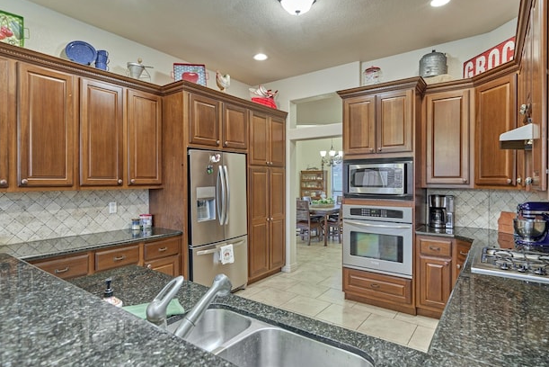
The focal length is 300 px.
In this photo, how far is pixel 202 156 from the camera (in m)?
3.27

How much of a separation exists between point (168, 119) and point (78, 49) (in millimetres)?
994

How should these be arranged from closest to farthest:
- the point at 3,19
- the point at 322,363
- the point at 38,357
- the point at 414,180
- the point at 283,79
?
1. the point at 38,357
2. the point at 322,363
3. the point at 3,19
4. the point at 414,180
5. the point at 283,79

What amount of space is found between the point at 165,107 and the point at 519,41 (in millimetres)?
3128

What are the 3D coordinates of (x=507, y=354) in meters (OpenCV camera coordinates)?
(0.70, 0.51, 0.91)

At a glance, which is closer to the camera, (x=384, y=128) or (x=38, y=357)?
(x=38, y=357)

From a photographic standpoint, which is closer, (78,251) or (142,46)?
(78,251)

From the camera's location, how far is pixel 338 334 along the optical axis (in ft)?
3.35

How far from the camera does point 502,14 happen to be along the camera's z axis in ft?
9.50

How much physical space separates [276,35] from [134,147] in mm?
1917

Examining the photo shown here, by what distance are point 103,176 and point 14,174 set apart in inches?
25.9

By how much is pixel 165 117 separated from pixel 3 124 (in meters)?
1.38

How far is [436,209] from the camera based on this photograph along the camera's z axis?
3.50m

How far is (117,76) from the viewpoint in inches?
115

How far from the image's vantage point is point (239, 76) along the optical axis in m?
4.58

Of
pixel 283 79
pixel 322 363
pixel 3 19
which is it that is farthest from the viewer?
pixel 283 79

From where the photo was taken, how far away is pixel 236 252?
12.1ft

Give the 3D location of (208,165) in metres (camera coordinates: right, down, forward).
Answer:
(-0.73, -0.19, 3.34)

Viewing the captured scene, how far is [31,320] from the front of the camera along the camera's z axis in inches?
30.6

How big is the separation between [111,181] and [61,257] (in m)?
0.83

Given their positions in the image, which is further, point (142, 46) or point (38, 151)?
point (142, 46)

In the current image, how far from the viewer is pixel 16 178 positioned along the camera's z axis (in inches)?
92.5

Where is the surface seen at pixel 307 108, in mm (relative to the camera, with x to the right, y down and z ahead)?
(702, -1589, 6398)
